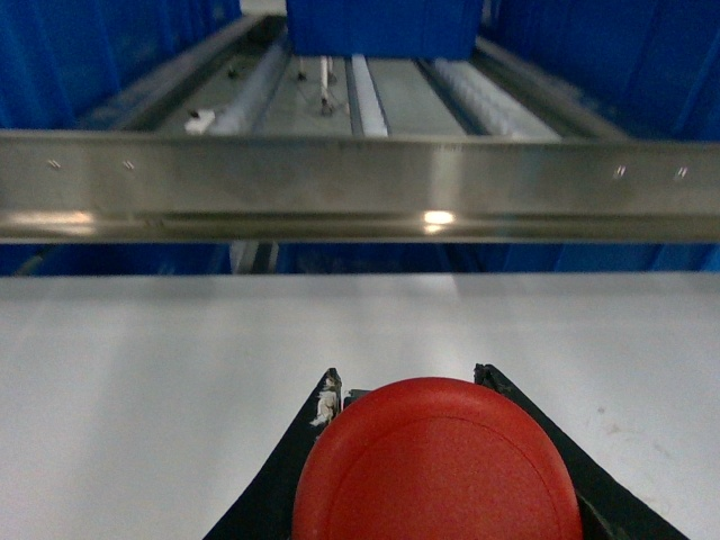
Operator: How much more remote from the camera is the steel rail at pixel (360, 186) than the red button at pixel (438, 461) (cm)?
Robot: Looks like 31.9 cm.
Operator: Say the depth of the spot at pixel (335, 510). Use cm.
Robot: Looks like 6.7 cm.
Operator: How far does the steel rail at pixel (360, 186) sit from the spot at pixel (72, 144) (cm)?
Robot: 22.1 cm
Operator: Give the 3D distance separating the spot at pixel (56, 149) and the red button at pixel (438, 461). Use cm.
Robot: Around 39.6 cm.
